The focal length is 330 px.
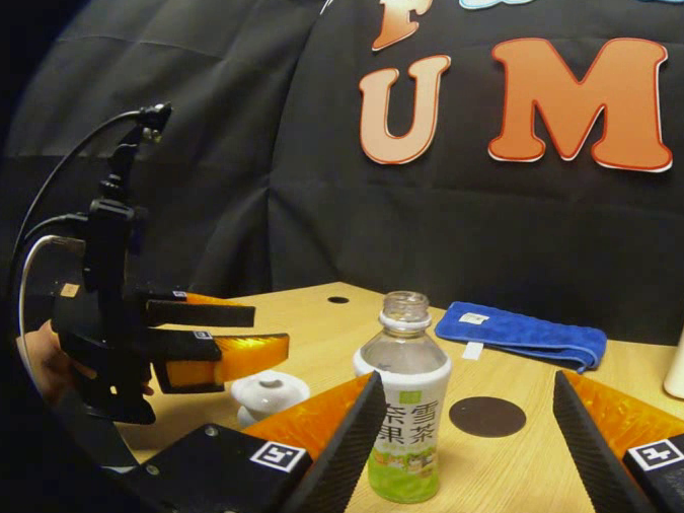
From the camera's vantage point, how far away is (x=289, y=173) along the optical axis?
92.3 cm

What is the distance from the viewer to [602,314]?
36.9 cm

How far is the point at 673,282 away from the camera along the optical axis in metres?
0.274

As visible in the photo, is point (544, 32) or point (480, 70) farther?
point (480, 70)

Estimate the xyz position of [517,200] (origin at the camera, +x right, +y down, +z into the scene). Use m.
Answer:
(0.276, -0.103, 0.453)

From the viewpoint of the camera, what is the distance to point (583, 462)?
0.221 ft

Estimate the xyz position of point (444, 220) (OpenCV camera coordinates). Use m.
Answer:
(0.189, -0.076, 0.575)

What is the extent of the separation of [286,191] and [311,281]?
0.989ft

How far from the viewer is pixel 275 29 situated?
2.687 ft

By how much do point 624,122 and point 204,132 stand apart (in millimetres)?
1137

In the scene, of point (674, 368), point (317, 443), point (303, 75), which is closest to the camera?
point (317, 443)

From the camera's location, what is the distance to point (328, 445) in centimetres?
9.4

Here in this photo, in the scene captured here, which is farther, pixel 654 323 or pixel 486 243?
pixel 486 243

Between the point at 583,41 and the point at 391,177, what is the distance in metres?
0.493

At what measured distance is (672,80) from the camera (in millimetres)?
207

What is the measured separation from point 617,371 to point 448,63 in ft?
2.245

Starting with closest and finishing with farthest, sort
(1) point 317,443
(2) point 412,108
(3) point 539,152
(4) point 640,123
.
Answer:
(1) point 317,443 < (4) point 640,123 < (3) point 539,152 < (2) point 412,108

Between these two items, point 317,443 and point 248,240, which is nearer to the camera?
point 317,443

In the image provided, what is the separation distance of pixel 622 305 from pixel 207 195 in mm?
1148

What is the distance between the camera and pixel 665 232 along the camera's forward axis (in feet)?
0.902

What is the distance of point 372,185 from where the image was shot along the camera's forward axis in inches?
28.42

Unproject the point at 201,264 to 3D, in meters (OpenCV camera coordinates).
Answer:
(-0.513, 0.037, 1.083)

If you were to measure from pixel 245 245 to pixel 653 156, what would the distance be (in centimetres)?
105.1
